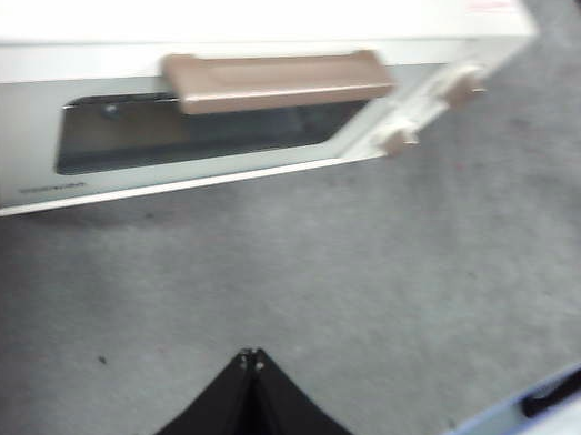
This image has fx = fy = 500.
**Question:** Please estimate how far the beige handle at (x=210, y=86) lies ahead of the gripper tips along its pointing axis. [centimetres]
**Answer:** Around 14.0 cm forward.

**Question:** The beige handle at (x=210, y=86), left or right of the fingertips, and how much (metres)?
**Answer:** 0.020 m left, more or less.

